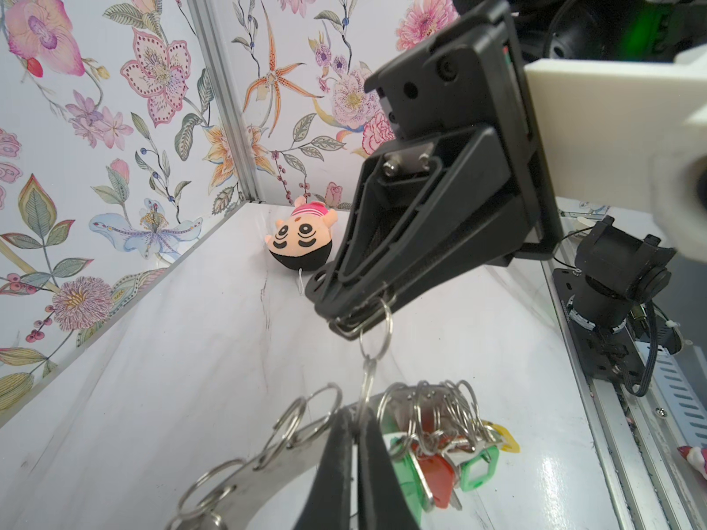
How far does the camera sit from point (21, 206)? Report lengths in centimeters.
42.9
How far does the camera sit from point (188, 54)? Report lengths in centimeters.
63.8
How far does the camera sit from point (317, 185)? Report lengths in centimeters.
81.7
How far does the camera sit from point (288, 363)? Report lengths in centimeters.
43.0
How far does the camera sit from point (593, 430)? Report lengths in centimeters.
34.2
How far does the camera sit from point (559, 480)? Report lengths in centimeters.
30.7
what depth is point (80, 179) at
Report lengths in centimeters.
49.4
